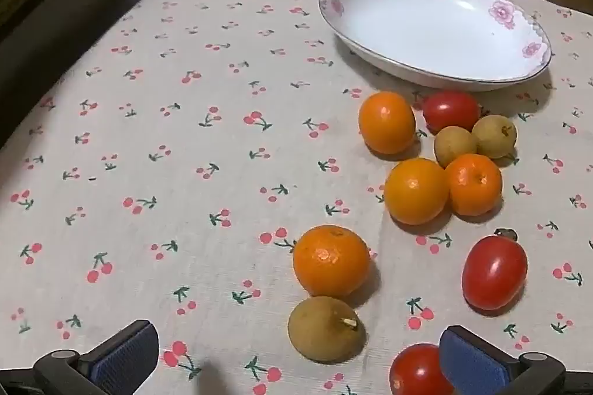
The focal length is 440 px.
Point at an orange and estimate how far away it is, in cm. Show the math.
Pixel: (331, 257)
Edge pixels: (293, 257), (369, 264)
Size in pixels = √((369 - 293)² + (264 - 257)²) = 76 px
True size ≈ 3.4 cm
Depth = focal length · true size / size in pixels = 440 · 3.4 / 76 = 19.7 cm
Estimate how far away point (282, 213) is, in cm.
23.1
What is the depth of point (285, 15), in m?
0.351
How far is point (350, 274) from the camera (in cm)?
18.7
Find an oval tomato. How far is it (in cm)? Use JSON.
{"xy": [444, 109], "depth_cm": 25.1}
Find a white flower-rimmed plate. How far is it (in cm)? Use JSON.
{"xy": [431, 30], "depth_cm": 33.2}
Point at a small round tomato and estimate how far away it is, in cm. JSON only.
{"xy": [421, 389], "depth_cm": 16.1}
